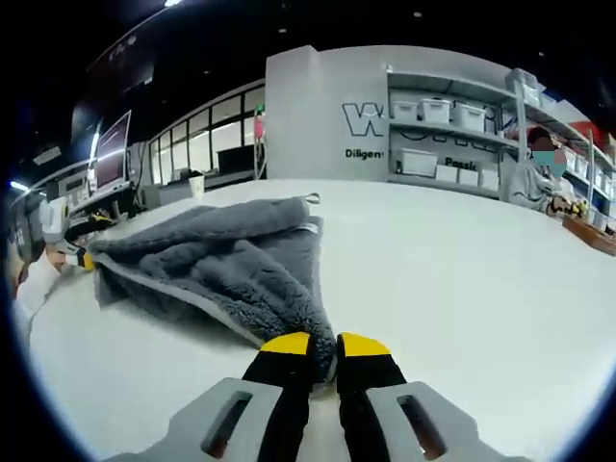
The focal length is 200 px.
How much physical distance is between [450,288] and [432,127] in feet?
6.437

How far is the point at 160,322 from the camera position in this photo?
0.407 feet

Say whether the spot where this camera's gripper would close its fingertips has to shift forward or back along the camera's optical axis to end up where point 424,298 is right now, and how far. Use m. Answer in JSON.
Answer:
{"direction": "forward", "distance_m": 0.029}

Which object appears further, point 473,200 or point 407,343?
point 473,200

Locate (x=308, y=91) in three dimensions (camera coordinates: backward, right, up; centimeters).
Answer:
(-222.3, -13.7, 201.1)

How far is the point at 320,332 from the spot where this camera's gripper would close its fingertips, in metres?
0.021

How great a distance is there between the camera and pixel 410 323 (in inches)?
5.22

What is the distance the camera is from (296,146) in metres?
2.592

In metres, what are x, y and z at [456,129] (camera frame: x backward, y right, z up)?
(-1.359, 1.281, 1.031)

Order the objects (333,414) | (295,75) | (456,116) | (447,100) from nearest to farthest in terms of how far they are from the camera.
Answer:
(333,414) → (456,116) → (447,100) → (295,75)

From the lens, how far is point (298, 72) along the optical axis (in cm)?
210.6

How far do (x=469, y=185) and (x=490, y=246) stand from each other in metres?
2.013

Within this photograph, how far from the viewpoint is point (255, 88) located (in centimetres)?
295.9

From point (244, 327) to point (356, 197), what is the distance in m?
0.500

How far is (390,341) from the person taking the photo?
120 mm

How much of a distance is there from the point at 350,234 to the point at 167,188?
113.02 inches

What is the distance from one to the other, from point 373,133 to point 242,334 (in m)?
2.646

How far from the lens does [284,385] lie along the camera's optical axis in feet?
0.204

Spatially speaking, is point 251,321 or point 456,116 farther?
point 456,116

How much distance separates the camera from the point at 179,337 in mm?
115

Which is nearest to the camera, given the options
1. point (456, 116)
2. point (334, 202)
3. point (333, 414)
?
point (333, 414)

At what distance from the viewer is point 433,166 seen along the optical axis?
1.809 meters

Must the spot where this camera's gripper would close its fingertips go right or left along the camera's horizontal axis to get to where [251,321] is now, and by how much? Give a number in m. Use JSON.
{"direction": "left", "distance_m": 0.056}

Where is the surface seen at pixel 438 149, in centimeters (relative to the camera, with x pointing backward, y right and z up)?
(-200.0, 146.4, 111.0)

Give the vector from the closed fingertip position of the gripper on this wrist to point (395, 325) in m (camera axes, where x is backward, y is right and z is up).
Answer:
(-0.005, 0.045, -0.007)

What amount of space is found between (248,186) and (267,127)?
7.153 feet

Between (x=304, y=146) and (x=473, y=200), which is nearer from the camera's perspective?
(x=473, y=200)
